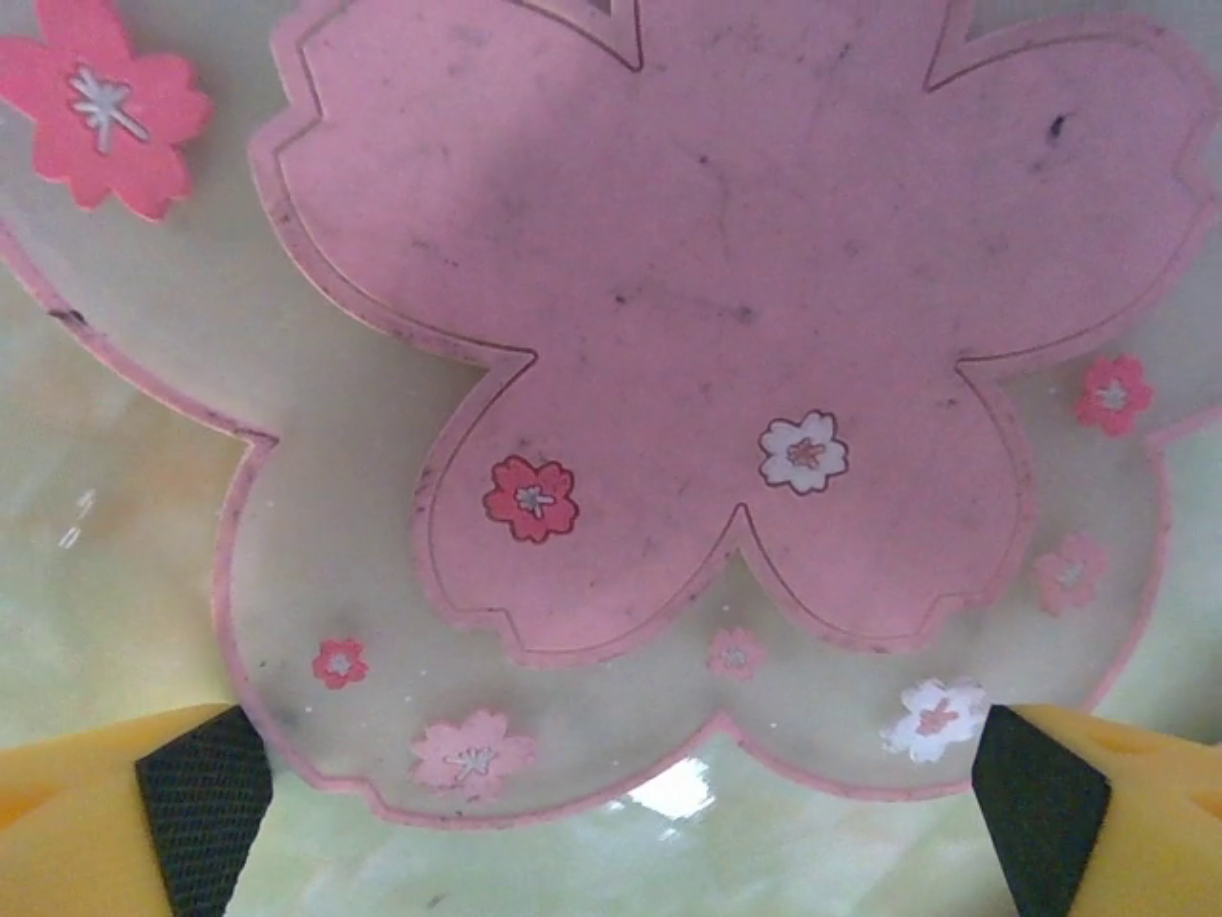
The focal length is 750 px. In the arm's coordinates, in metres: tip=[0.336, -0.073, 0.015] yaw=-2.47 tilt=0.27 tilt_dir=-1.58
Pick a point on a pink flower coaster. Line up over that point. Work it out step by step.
Pink flower coaster: pixel (111, 113)
Spot straight below the gripper: (617, 686)
Error right in the picture ≈ -0.048 m
Error up in the picture ≈ 0.066 m
Picture right, in the arm's axes = (cos(yaw), sin(yaw)) = (cos(-2.47), sin(-2.47)) = (-0.783, -0.622)
Picture up, in the arm's axes = (-sin(yaw), cos(yaw)) = (0.622, -0.783)
Move = error right × picture right + error up × picture up = -0.048 × (-0.783, -0.622) + 0.066 × (0.622, -0.783) = (0.079, -0.022) m
New position = tip + move = (0.336, -0.073) + (0.079, -0.022) = (0.415, -0.095) m
Distance to move = √(0.079² + (-0.022)²) = 0.082 m
Lined up before moving (within 0.02 m)? 0.082 ≥ 0.02, so no
